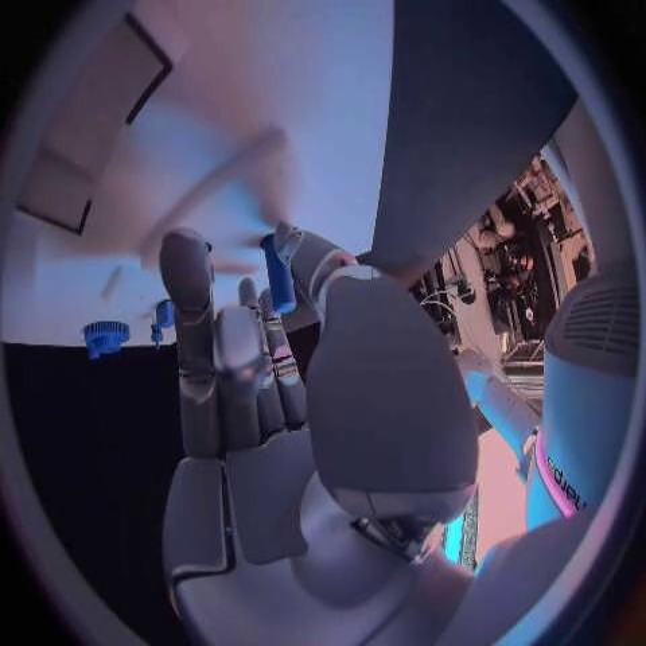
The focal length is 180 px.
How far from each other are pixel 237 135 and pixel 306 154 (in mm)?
34

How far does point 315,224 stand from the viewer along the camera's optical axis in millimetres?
127

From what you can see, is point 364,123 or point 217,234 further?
point 217,234

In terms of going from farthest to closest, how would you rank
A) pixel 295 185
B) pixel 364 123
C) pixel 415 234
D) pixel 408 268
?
pixel 408 268
pixel 415 234
pixel 295 185
pixel 364 123

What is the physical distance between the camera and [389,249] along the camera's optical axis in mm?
225

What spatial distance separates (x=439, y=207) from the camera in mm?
153

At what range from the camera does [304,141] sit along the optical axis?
0.067 m

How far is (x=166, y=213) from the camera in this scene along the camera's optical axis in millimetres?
69

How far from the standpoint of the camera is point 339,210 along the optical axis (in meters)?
0.122

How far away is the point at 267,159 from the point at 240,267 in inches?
3.35

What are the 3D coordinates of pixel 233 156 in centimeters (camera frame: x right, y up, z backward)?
(-3.6, 5.7, -6.0)

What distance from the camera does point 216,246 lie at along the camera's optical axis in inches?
4.04

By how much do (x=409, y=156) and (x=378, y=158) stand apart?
0.080 ft

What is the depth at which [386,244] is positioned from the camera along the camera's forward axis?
0.207m

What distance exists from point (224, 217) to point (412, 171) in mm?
126

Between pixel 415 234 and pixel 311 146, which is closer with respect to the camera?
pixel 311 146

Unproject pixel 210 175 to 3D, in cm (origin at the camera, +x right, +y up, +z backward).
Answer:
(-4.8, 5.3, -6.3)

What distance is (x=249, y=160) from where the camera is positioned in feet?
0.213

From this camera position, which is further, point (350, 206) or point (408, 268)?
point (408, 268)

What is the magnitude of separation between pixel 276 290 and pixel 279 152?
64mm

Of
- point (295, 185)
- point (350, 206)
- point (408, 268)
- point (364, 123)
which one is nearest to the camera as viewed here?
point (364, 123)

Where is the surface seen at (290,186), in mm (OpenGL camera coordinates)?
(-15, 60, -88)
